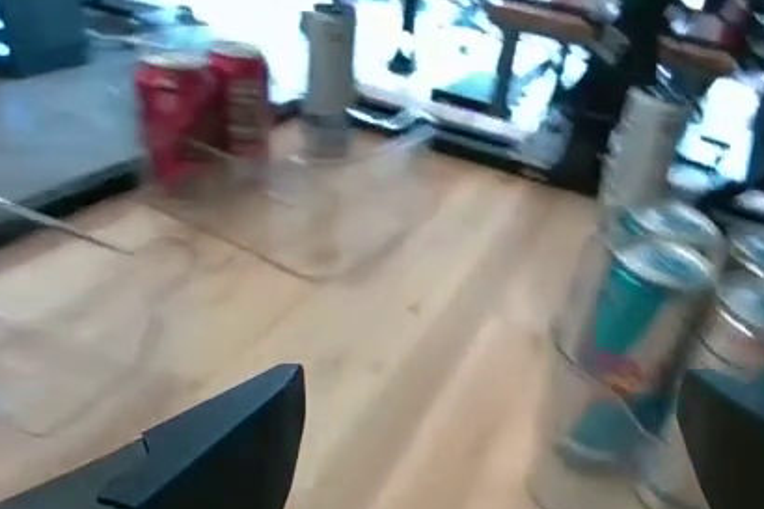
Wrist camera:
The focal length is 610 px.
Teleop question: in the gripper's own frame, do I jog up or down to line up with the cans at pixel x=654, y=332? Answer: Down.
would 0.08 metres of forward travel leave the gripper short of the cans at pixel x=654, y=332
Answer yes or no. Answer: Yes.
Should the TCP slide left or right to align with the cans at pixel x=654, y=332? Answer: Right.
